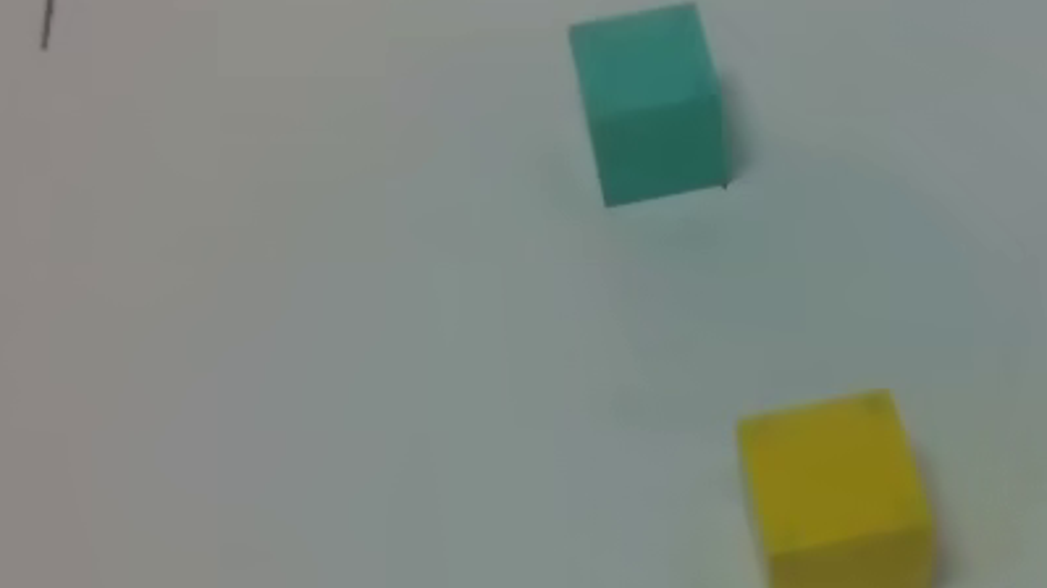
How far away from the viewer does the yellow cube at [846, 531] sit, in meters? 0.368m.
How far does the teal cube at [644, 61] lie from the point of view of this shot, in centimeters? 47.0cm.
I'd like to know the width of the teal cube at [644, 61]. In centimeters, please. 3.9cm.
